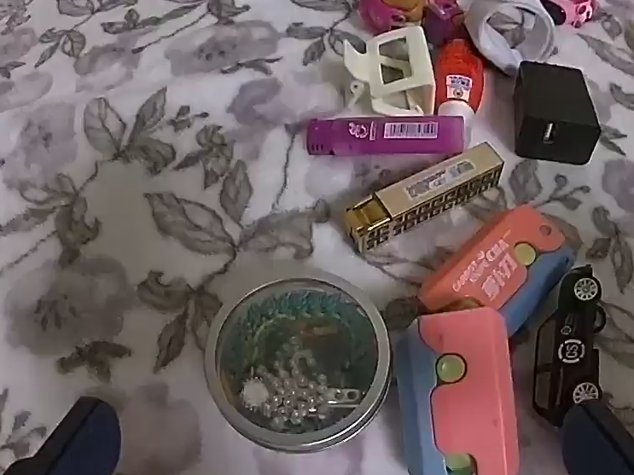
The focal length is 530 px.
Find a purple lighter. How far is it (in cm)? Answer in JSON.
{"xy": [385, 135], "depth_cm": 25.2}
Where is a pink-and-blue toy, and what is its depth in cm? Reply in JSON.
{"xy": [456, 402], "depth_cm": 17.8}
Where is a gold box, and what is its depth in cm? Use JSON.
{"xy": [426, 197], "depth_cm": 23.1}
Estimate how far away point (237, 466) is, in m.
0.20
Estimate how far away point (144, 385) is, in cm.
21.5
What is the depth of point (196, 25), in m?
0.34
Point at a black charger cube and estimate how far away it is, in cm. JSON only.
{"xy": [555, 113], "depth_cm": 24.1}
